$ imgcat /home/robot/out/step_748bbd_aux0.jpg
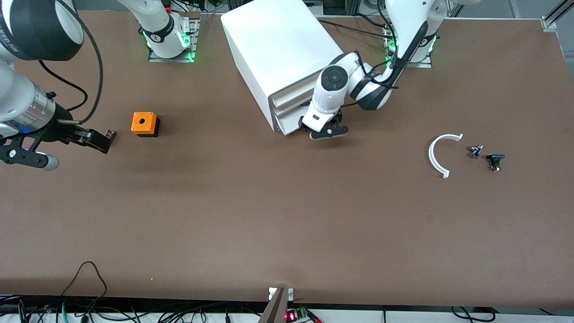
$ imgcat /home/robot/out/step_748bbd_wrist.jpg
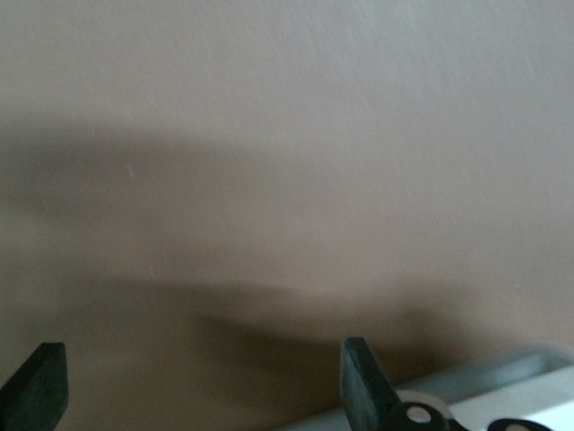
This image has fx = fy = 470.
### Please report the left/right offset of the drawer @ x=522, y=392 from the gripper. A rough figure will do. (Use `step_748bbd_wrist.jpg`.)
0.13 m right

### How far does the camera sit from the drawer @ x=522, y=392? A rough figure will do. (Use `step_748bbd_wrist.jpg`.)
~0.19 m

